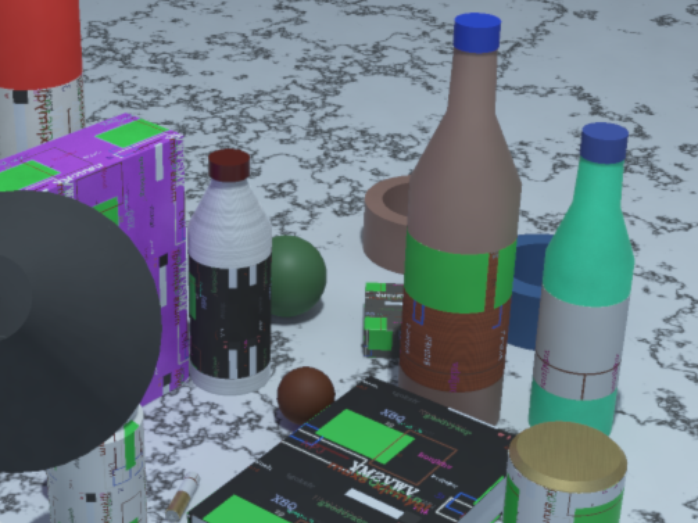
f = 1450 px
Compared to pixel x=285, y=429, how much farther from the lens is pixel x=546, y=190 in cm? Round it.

37

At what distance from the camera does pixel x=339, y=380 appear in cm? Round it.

111

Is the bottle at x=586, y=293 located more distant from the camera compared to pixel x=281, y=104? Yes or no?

No.

